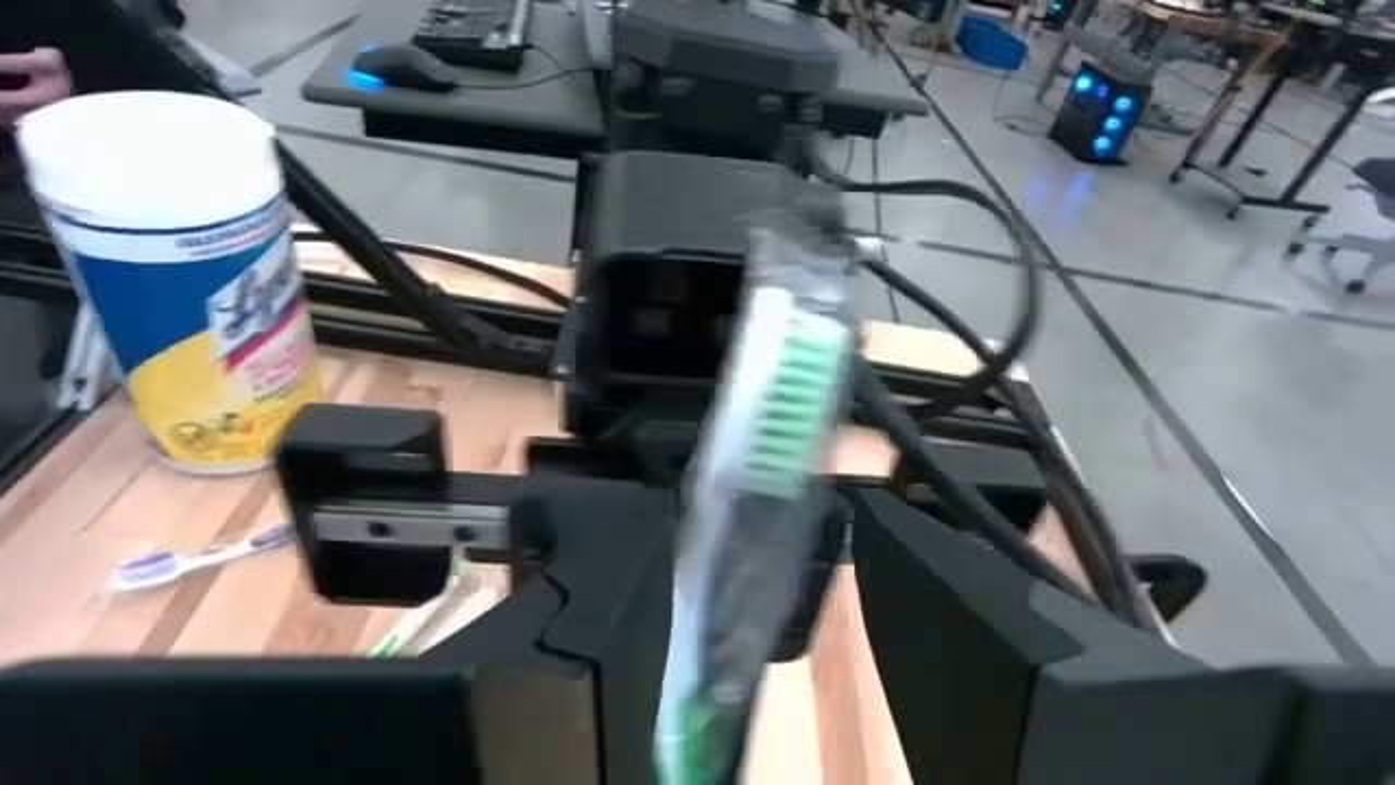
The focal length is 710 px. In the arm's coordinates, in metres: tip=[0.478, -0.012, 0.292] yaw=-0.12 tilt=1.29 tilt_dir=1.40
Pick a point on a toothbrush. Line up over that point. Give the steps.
Toothbrush: pixel (158, 568)
Going straight down, the gripper lands at: (765, 514)
Error right in the picture ≈ -0.266 m
Error up in the picture ≈ 0.176 m (measured in the arm's xy plane; from this camera angle, the point appears below the landing spot)
Picture right, in the arm's axes = (cos(yaw), sin(yaw)) = (cos(-0.12), sin(-0.12)) = (0.993, -0.120)
Picture up, in the arm's axes = (-sin(yaw), cos(yaw)) = (0.120, 0.993)
Move = error right × picture right + error up × picture up = -0.266 × (0.993, -0.120) + 0.176 × (0.120, 0.993) = (-0.243, 0.207) m
New position = tip + move = (0.478, -0.012) + (-0.243, 0.207) = (0.235, 0.195) m
Distance to move = √((-0.243)² + 0.207²) = 0.319 m
Already lined up (within 0.02 m)? 0.319 ≥ 0.02, so no
